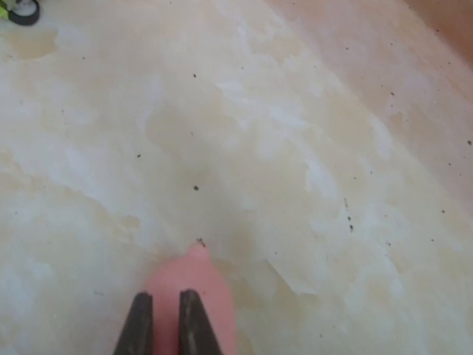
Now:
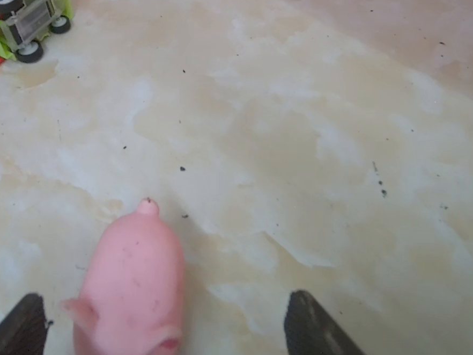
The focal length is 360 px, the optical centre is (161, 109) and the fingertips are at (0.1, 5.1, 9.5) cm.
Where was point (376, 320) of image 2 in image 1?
[344, 342]
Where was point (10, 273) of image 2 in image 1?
[19, 299]
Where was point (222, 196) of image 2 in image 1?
[231, 221]
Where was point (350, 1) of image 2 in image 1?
[332, 33]
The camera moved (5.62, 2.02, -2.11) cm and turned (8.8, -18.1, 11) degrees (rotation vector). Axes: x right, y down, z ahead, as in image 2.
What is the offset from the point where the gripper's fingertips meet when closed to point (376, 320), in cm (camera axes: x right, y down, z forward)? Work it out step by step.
In image 1: (344, 342)
Lens distortion: small
Corrected for the turn = (344, 342) rotated by (-8.8, 18.1, -11) degrees = (643, 451)
Parallax in x = 643 - 376 = 267 px
Pixels from centre = 643 - 161 = 482 px
Depth = (focal length × move right - pixels from centre × move ahead) / parallax = (360 × 5.62 - 482 × (-2.11)) / 267 = (2023.2 - (-1017.02)) / 267 = 3040.22 / 267 = 11.4 cm
Right of the camera ≈ 6.8 cm
Down from the camera ≈ 6.2 cm
Offset = (right, down, depth) - fingertips = (6.8, 6.2, 11.4) - (0.1, 5.1, 9.5) = (6.7, 1.1, 1.9) cm
If I closed now, would that point be between the fingertips? no
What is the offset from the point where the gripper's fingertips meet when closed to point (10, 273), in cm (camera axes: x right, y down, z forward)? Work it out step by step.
In image 1: (19, 299)
Lens distortion: small
Corrected for the turn = (19, 299) rotated by (-8.8, 18.1, -11) degrees = (176, 377)
Parallax in x = 176 - 10 = 166 px
Pixels from centre = 176 - 161 = 15 px
Depth = (focal length × move right - pixels from centre × move ahead) / parallax = (360 × 5.62 - 15 × (-2.11)) / 166 = (2023.2 - (-31.65)) / 166 = 2054.85 / 166 = 12.4 cm
Right of the camera ≈ -5.2 cm
Down from the camera ≈ 5.2 cm
Offset = (right, down, depth) - fingertips = (-5.2, 5.2, 12.4) - (0.1, 5.1, 9.5) = (-5.3, 0.1, 2.9) cm
If I closed now, would that point be between the fingertips? no
